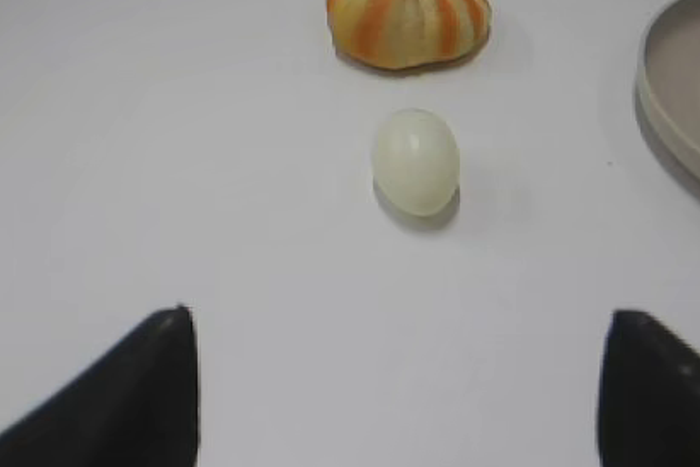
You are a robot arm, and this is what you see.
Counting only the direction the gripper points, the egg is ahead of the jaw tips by 30.0 centimetres.
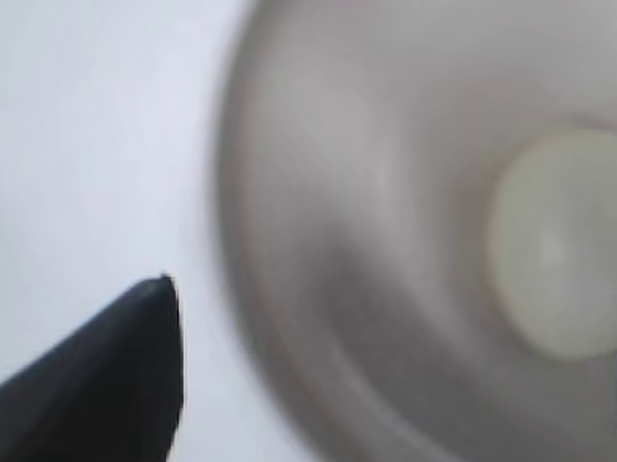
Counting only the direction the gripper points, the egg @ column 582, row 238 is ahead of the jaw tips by 9.9 centimetres.
